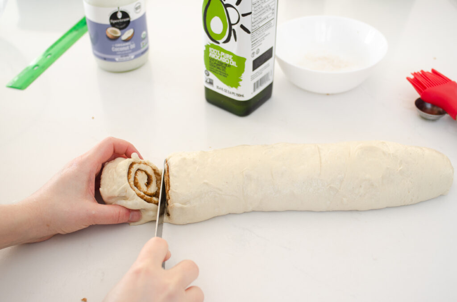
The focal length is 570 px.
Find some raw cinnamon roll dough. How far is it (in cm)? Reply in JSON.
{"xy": [302, 177], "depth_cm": 75.0}
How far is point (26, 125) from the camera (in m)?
0.89
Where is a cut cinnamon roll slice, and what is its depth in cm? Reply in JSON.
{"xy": [132, 185], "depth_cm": 72.7}
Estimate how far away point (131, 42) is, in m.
0.93
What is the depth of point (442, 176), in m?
0.77
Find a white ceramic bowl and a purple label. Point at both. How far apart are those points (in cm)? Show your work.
White ceramic bowl: pixel (328, 52), depth ~ 98.7 cm
Purple label: pixel (118, 39), depth ~ 91.2 cm
Difference across the image ~ 34.9 cm
Depth difference = 98.7 - 91.2 = 7.5 cm
Distance = sqrt(difference across the image**2 + depth difference**2) = sqrt(34.9**2 + 7.5**2) = 35.7 cm
